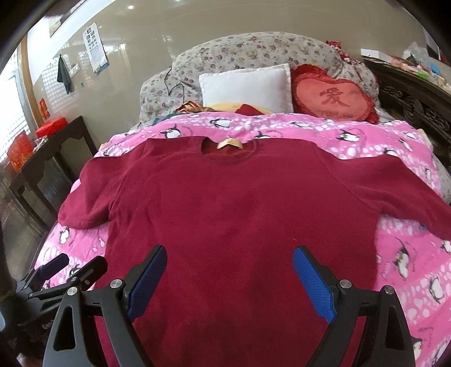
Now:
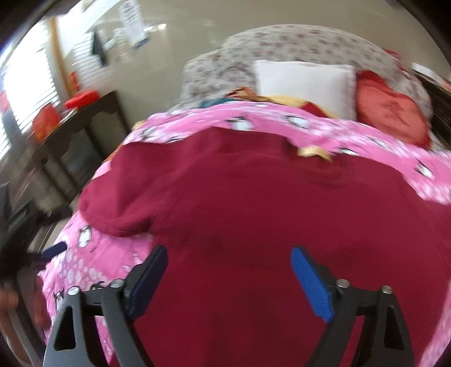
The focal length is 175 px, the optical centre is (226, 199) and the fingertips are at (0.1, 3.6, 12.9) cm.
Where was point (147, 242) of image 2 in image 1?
[108, 227]
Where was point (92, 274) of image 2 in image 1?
[70, 261]
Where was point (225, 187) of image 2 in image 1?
[153, 177]
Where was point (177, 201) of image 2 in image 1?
[122, 192]
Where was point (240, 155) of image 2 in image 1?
[167, 155]
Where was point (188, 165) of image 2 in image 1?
[131, 167]
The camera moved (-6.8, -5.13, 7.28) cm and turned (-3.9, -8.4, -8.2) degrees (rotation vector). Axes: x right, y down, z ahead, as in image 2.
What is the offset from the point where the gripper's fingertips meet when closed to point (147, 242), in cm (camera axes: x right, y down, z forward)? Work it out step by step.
Match in image 1: (108, 227)
Lens distortion: significant, but it mostly cancels in the depth
Corrected for the turn = (108, 227) rotated by (3.9, 8.4, 8.2) degrees = (141, 199)
Parallax in y = 199 - 242 = -43 px
Pixels from centre = 199 - 199 = 0 px
Depth = (focal length × move down - pixels from centre × move ahead) / parallax = (175 × (-5.13) - 0 × 7.28) / (-43) = (-897.75 - 0) / (-43) = -897.75 / (-43) = 20.9 cm
Right of the camera ≈ -10.4 cm
Down from the camera ≈ 5.7 cm
From the fingertips = (right, down, depth) - fingertips = (-10.4, 5.7, 20.9) - (0.1, 3.6, 12.9) = (-10.5, 2.1, 8.0) cm
Is that point where the fingertips would close? no
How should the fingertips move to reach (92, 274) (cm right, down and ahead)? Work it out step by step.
Match in image 1: (70, 261)
Lens distortion: too large to triangulate
Depth ≈ 18.0 cm
Right of the camera ≈ -19.5 cm
Down from the camera ≈ 10.8 cm
From the fingertips = (right, down, depth) - fingertips = (-19.5, 10.8, 18.0) - (0.1, 3.6, 12.9) = (-19.6, 7.2, 5.1) cm
Is that point where the fingertips would close? no
